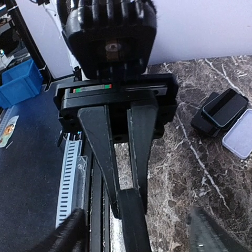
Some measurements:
- Can you confirm the phone case near (245,132) lies to the right of the end effector?
- yes
- camera to the phone case near (245,132) distance pls
- around 39 centimetres
